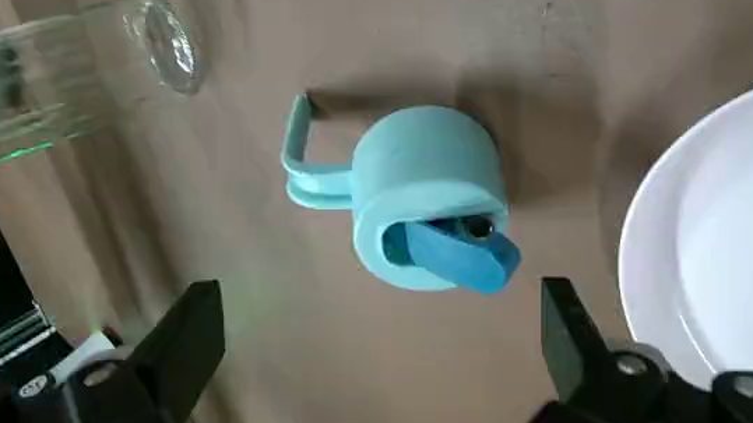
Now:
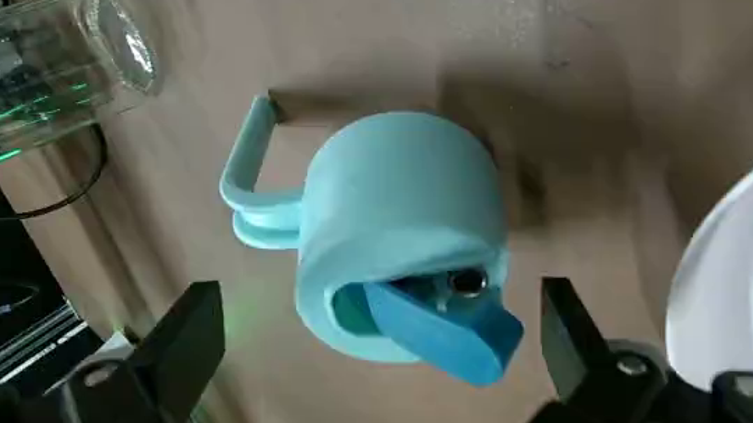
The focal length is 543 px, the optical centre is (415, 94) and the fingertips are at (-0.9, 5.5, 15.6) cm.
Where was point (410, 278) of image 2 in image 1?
[440, 219]
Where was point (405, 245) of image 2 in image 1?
[438, 196]
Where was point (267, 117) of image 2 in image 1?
[306, 113]
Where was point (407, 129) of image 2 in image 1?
[435, 117]
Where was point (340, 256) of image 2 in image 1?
[390, 202]
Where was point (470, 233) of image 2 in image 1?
[484, 190]
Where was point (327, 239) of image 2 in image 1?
[380, 191]
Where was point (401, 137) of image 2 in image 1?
[432, 122]
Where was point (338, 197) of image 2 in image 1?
[385, 163]
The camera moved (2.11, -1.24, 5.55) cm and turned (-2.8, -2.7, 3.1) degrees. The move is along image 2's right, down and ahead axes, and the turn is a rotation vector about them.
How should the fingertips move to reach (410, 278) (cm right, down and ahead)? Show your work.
Same point in image 1: (440, 219)
Lens distortion: small
Corrected for the turn = (440, 219) rotated by (2.8, 2.7, -3.1) degrees = (471, 190)
Shift in y = 190 - 278 = -88 px
Pixels from centre = 190 - 94 = 96 px
Depth = (focal length * move down - pixels from centre * move ahead) / shift = (543 * (-1.24) - 96 * 5.55) / (-88) = (-673.32 - 532.8) / (-88) = -1206.12 / (-88) = 13.7 cm
Right of the camera = (x - centre x) * depth / focal length = (410 - 415) * 13.7 / 543 = -0.1 cm
Down from the camera = (y - centre y) * depth / focal length = (278 - 94) * 13.7 / 543 = 4.6 cm
From the fingertips = (right, down, depth) - fingertips = (-0.1, 4.6, 13.7) - (-0.9, 5.5, 15.6) = (0.8, -0.9, -1.9) cm
Is that point where the fingertips would close? yes
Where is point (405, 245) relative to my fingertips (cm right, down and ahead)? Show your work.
Same point in image 1: (438, 196)
Lens distortion: small
Corrected for the turn = (438, 196) rotated by (2.8, 2.7, -3.1) degrees = (468, 167)
Shift in y = 167 - 245 = -78 px
Pixels from centre = 167 - 94 = 73 px
Depth = (focal length * move down - pixels from centre * move ahead) / shift = (543 * (-1.24) - 73 * 5.55) / (-78) = (-673.32 - 405.15) / (-78) = -1078.47 / (-78) = 13.8 cm
Right of the camera = (x - centre x) * depth / focal length = (405 - 415) * 13.8 / 543 = -0.3 cm
Down from the camera = (y - centre y) * depth / focal length = (245 - 94) * 13.8 / 543 = 3.8 cm
From the fingertips = (right, down, depth) - fingertips = (-0.3, 3.8, 13.8) - (-0.9, 5.5, 15.6) = (0.6, -1.7, -1.8) cm
Is that point where the fingertips would close? maybe
